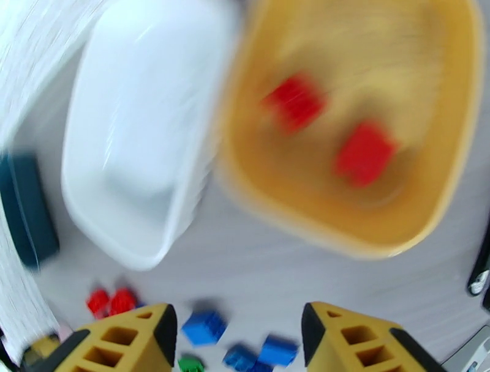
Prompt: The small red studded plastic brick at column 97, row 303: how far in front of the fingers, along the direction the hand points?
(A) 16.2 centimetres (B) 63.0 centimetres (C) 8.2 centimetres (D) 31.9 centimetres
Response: (A)

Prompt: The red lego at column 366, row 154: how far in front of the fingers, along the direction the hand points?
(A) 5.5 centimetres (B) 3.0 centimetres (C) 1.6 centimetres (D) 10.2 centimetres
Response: (D)

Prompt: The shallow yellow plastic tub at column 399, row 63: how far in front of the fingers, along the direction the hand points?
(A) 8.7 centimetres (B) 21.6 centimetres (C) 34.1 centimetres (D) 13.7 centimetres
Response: (D)

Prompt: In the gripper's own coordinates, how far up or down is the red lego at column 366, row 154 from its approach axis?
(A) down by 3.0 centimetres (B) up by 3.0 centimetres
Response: (B)

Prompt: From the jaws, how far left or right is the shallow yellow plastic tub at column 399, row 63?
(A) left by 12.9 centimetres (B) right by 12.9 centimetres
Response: (B)

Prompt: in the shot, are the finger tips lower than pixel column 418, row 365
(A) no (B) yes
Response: (A)

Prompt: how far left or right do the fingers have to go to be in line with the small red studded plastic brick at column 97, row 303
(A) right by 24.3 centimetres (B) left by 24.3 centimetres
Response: (B)

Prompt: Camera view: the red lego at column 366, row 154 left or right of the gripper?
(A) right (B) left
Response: (A)

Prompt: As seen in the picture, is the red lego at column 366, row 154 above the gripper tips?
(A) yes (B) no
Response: (A)

